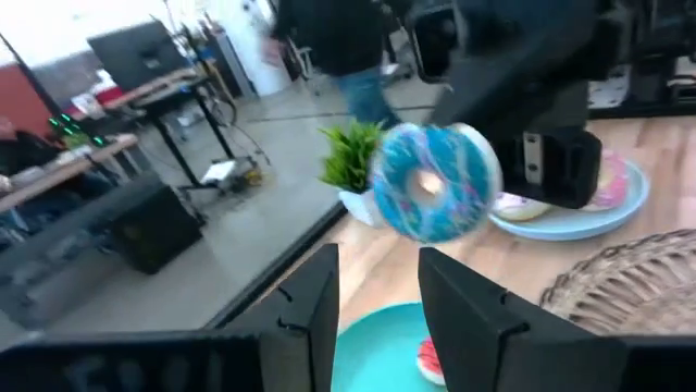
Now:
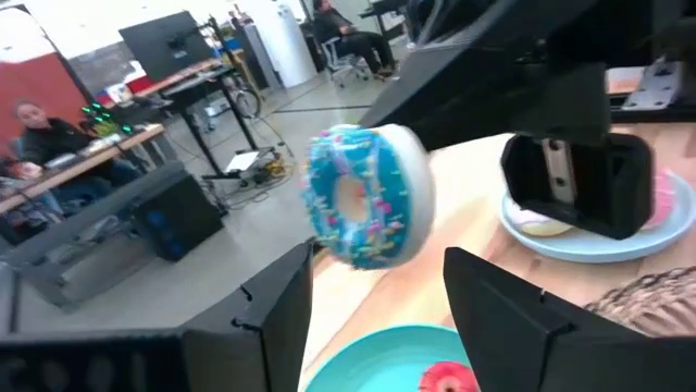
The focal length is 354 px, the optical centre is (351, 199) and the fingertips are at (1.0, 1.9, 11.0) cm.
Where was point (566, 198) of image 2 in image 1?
[536, 180]
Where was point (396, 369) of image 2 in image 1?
[393, 343]
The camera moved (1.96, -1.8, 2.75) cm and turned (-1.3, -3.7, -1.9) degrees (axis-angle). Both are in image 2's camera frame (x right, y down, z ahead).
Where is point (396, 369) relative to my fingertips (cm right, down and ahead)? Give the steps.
Same point in image 1: (393, 343)
Lens distortion: small
Without the rotation = (393, 343) rotated by (1.3, 3.7, 1.9) degrees = (411, 337)
Disparity in y = 337 − 369 = -32 px
Pixels from centre = 337 − 199 = 138 px
Depth = (focal length × move down − pixels from centre × move ahead) ÷ disparity = (354 × (-1.8) − 138 × 2.75) ÷ (-32) = (-637.2 − 379.5) ÷ (-32) = -1016.7 ÷ (-32) = 31.8 cm
Right of the camera ≈ 4.1 cm
Down from the camera ≈ 15.5 cm
From the fingertips = (right, down, depth) − fingertips = (4.1, 15.5, 31.8) − (1.0, 1.9, 11.0) = (3.1, 13.6, 20.8) cm
Between the fingers? no
